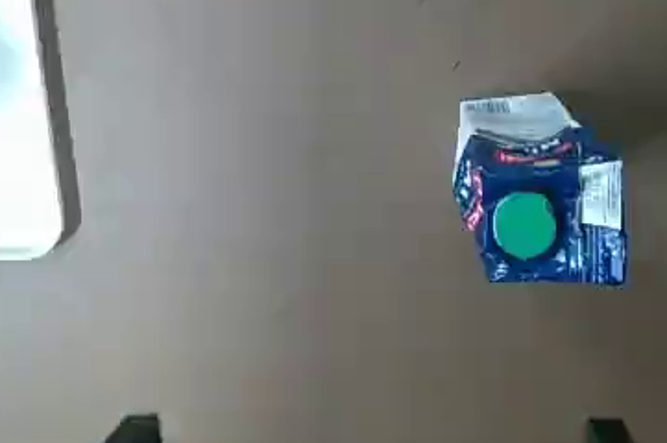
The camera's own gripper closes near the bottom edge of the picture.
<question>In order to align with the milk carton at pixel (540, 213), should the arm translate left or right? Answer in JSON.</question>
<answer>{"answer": "right"}</answer>
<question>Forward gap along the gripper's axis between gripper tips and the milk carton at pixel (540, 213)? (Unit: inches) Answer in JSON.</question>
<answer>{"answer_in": 8.3}</answer>
